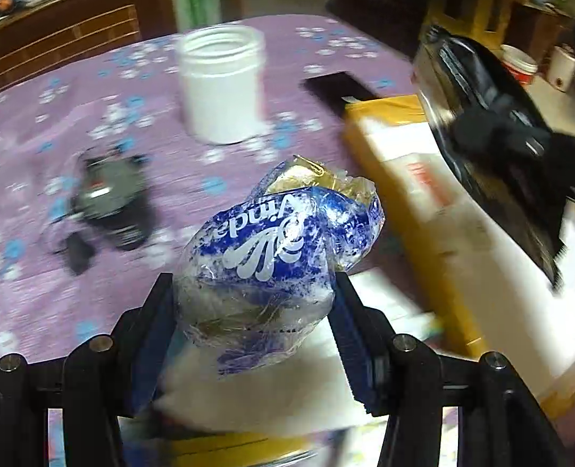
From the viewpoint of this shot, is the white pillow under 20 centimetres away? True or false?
Not found

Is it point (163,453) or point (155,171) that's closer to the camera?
point (163,453)

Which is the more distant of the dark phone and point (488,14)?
point (488,14)

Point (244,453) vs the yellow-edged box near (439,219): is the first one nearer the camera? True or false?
True

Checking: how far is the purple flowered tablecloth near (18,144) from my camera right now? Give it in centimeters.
31.9

